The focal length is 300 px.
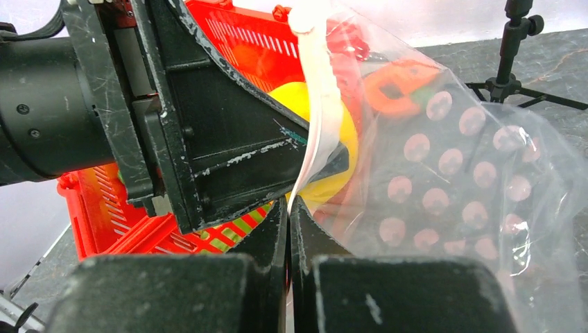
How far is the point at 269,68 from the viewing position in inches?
19.09

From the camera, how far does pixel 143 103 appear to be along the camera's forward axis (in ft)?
0.363

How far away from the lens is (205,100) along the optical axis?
0.366ft

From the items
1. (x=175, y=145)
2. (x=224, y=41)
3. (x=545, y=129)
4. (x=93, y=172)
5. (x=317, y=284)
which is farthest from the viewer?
(x=224, y=41)

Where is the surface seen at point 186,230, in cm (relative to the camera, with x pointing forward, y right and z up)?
(11.5, -4.1, -2.4)

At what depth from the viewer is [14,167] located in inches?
4.46

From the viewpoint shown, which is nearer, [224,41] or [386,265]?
[386,265]

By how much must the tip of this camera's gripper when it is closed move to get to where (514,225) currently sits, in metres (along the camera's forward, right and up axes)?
(0.204, 0.265, -0.053)

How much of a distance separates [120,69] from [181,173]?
43 millimetres

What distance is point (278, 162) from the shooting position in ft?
0.444

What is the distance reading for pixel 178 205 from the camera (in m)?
0.110

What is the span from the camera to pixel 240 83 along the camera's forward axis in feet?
0.367

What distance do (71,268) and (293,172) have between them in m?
0.652

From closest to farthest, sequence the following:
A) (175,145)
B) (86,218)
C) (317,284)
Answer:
(317,284), (175,145), (86,218)

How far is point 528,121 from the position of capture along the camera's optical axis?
414 millimetres

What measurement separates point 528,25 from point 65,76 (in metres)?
0.435

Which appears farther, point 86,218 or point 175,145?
point 86,218

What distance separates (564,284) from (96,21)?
440mm

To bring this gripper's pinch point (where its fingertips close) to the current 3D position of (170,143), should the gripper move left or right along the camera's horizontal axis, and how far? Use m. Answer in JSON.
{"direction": "left", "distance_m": 0.040}

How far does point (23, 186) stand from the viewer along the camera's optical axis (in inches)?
26.12

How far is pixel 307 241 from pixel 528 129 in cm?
45.7

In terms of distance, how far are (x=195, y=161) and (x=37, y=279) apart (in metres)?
0.717

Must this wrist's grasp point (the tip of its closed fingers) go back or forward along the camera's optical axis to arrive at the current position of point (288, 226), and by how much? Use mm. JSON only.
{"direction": "back", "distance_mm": 46}

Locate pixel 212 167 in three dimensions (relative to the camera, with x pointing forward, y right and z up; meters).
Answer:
(0.119, -0.032, 0.000)

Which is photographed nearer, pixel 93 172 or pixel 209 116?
pixel 209 116

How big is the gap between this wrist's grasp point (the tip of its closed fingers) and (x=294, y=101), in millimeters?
52

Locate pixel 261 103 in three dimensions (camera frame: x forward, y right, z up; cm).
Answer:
(12.3, -1.3, 2.7)
